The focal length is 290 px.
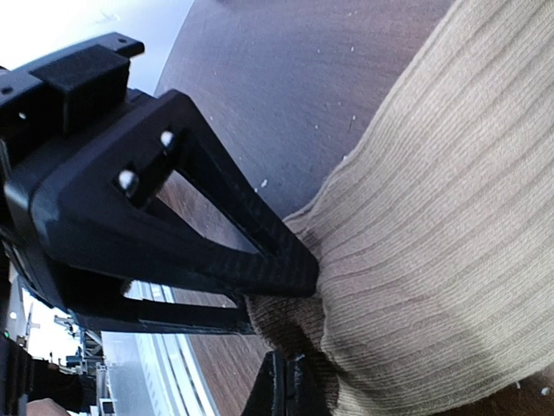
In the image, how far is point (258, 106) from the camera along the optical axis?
0.159 meters

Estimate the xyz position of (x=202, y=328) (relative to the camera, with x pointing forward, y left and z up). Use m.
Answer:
(0.097, 0.028, -0.044)

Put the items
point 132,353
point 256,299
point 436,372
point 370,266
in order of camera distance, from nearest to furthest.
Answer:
point 436,372, point 370,266, point 256,299, point 132,353

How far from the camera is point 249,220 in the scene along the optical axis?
9.3 cm

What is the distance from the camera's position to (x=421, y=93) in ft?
0.258

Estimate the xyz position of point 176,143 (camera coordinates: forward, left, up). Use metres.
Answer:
(0.089, 0.034, 0.020)

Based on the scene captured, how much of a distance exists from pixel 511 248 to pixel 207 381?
173 millimetres

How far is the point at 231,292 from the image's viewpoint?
0.078 m

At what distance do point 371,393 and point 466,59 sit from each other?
10.3 cm

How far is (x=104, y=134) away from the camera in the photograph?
0.217ft

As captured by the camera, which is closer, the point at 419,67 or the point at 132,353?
the point at 419,67

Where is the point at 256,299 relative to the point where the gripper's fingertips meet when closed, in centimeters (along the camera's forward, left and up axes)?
(1.4, 1.1, 2.0)

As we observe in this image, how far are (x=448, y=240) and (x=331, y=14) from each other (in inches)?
4.59

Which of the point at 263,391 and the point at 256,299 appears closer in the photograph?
the point at 263,391

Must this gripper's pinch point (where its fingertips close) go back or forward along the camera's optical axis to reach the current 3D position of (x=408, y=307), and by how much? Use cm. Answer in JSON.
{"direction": "back", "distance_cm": 2.0}

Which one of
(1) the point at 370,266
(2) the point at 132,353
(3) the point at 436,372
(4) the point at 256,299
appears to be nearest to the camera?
(3) the point at 436,372

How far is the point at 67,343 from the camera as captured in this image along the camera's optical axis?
2.033 m

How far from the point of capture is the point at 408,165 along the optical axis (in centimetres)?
8.0

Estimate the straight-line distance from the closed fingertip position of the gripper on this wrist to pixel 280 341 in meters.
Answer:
0.008

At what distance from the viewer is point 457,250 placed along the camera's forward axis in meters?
0.065

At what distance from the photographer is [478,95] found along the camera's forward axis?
6.4 centimetres

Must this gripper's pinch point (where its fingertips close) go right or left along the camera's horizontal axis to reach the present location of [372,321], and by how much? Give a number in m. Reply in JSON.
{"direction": "right", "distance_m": 0.025}

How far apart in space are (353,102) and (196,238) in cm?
7.4

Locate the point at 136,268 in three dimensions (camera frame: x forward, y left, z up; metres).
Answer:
(0.062, 0.034, -0.014)

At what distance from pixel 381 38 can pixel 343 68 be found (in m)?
0.021

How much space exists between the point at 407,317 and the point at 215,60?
0.251m

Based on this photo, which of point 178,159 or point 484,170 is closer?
point 484,170
